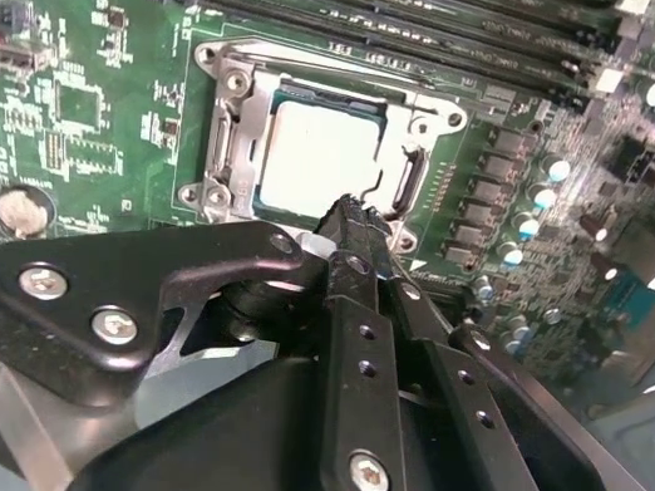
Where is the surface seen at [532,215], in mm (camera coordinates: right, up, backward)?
(86, 13, -211)

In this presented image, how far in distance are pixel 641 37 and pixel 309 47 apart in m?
0.12

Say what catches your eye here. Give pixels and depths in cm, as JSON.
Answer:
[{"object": "seated cpu", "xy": [320, 152], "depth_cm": 18.8}]

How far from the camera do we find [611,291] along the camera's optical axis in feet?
0.76

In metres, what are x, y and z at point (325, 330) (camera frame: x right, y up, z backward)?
(0.000, -0.016, -0.091)

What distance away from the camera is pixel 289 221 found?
0.680ft

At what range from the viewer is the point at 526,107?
189mm

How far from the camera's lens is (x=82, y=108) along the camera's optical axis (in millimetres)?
187

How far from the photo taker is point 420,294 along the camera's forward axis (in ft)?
0.42

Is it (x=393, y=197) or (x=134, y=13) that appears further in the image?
(x=393, y=197)

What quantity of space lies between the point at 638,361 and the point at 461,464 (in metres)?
0.19

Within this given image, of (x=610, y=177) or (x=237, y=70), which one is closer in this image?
(x=237, y=70)

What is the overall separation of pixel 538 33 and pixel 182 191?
0.476 feet

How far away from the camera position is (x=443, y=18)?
17.2 centimetres

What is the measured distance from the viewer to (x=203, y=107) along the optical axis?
0.615ft

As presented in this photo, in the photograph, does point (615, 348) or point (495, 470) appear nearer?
point (495, 470)

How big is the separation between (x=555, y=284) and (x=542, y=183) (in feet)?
0.18

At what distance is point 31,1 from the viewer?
0.17 metres
